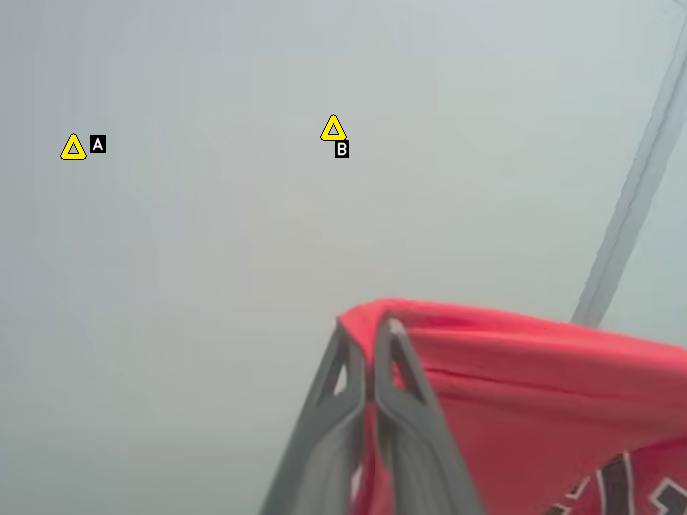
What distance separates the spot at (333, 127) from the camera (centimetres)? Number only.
49.9
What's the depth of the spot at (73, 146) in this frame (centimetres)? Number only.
45.2
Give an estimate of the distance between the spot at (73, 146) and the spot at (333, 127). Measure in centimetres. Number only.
24.3
